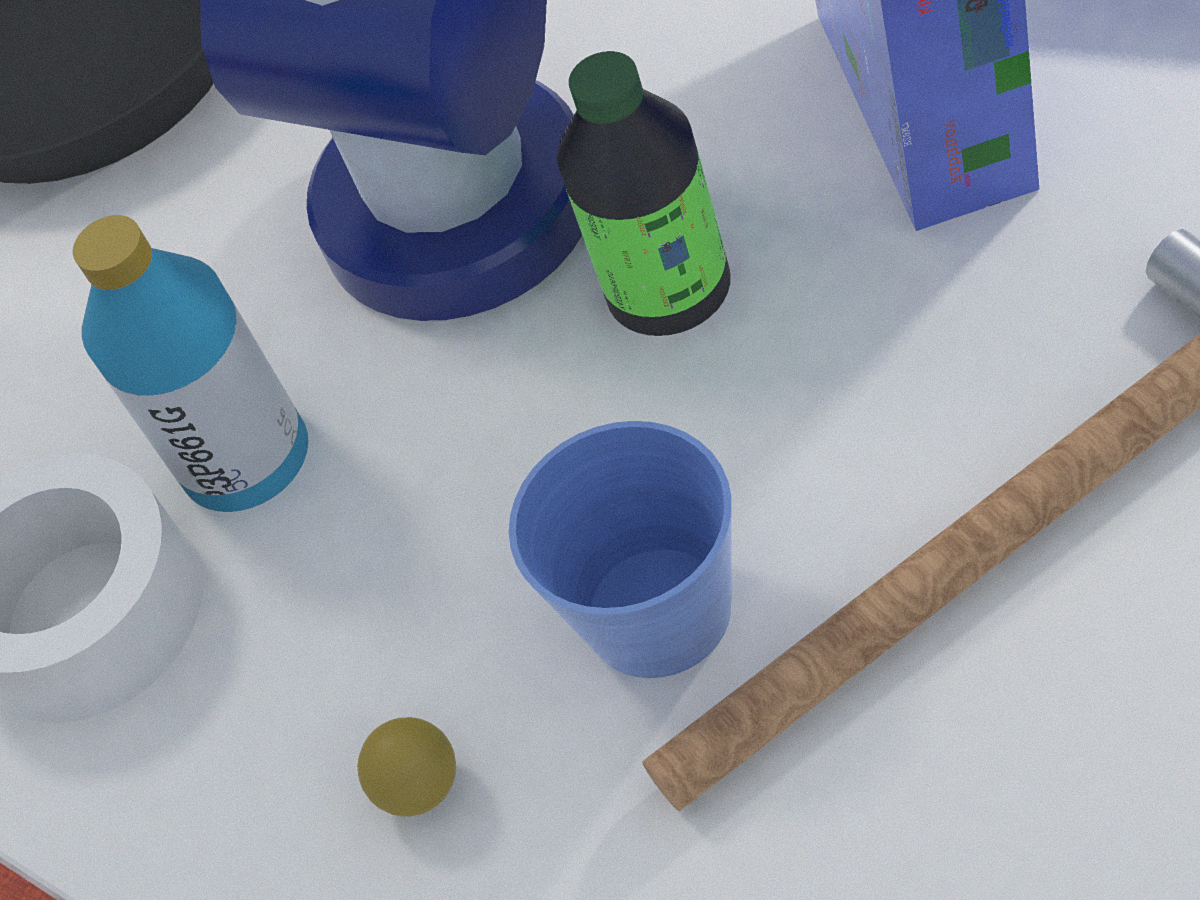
The straight-line distance between the ball at pixel (406, 766) and the spot at pixel (316, 135) is 0.409 m.
Of the cup at pixel (630, 544) and the spot at pixel (18, 156), the more distant from the viewpoint is the spot at pixel (18, 156).
Comparing the spot at pixel (91, 377) and the bottle at pixel (641, 200), the more distant object is the spot at pixel (91, 377).
The cup at pixel (630, 544) and the bottle at pixel (641, 200) sit about 0.150 m from each other.
The segment joining the spot at pixel (706, 458) and the spot at pixel (305, 173) has a length of 0.356 m.
The estimated depth of the ball at pixel (406, 766) from the camera is 0.834 m.
